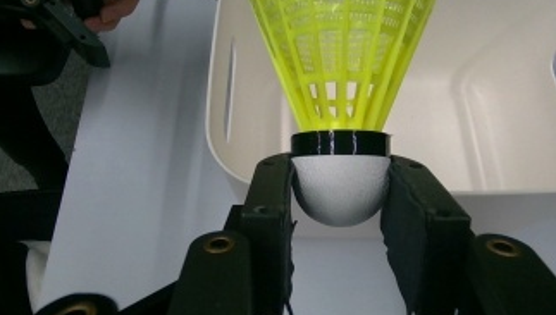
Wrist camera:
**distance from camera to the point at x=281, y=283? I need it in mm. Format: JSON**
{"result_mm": 75}

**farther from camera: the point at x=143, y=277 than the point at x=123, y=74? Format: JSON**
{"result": false}

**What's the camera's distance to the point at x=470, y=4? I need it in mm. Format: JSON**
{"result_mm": 303}

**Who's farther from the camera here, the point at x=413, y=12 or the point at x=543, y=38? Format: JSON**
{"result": "point at x=543, y=38"}

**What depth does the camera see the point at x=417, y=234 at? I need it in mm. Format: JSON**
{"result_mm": 74}

